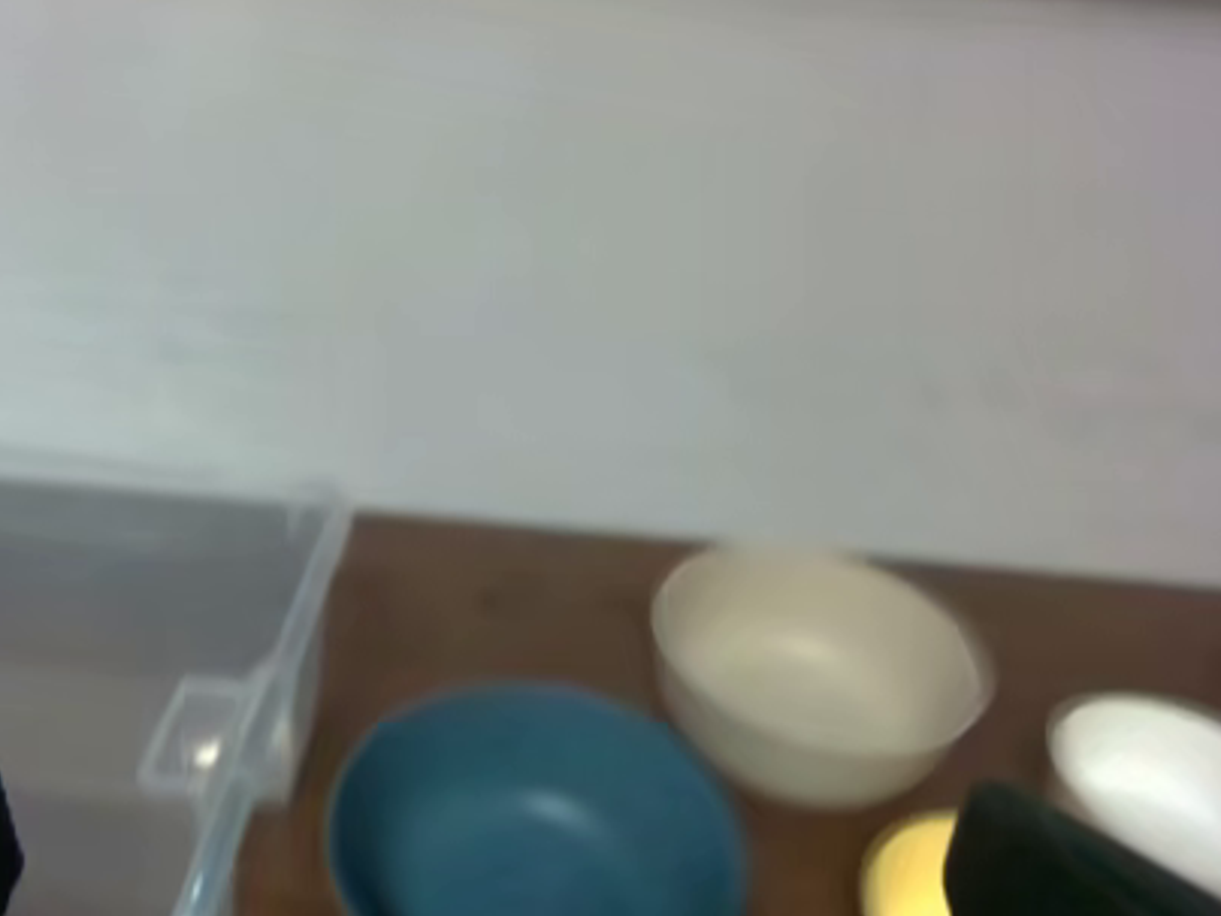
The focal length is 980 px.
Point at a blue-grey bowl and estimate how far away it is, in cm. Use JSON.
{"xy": [530, 820], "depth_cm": 47.0}
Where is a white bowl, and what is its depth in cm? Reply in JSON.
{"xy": [826, 684], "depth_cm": 57.1}
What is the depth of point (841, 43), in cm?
52.8
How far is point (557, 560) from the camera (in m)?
0.669
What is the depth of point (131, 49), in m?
0.547
